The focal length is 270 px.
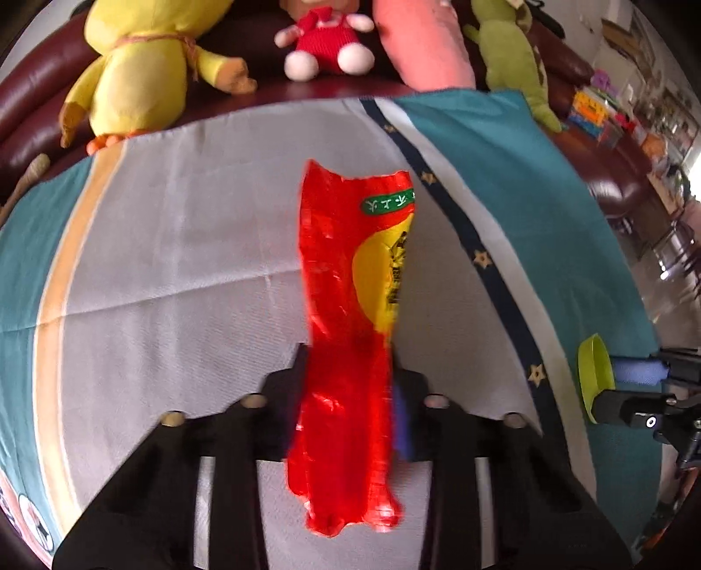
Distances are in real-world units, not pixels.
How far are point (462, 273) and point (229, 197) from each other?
0.577 feet

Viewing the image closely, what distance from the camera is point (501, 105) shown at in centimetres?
27.9

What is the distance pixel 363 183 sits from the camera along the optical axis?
0.135m

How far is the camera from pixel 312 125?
9.64 inches

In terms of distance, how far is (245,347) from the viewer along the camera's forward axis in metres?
0.132

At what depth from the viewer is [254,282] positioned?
151 millimetres

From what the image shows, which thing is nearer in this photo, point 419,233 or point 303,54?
point 419,233

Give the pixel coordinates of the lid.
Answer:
[591,376]

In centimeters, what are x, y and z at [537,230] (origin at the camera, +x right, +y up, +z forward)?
(18.0, 5.0, 19.8)

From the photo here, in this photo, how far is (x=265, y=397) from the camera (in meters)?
0.078

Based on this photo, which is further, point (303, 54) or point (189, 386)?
point (303, 54)

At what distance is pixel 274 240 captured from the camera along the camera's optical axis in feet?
0.548

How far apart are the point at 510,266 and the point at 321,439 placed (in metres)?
0.174

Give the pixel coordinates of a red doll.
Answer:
(326,39)

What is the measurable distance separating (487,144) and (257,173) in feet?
0.876

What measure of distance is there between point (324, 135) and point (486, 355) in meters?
0.234

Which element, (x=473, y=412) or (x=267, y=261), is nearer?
(x=473, y=412)

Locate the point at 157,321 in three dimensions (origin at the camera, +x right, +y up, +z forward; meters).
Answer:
(-0.111, -0.022, 0.132)

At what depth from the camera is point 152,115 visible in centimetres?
29.3
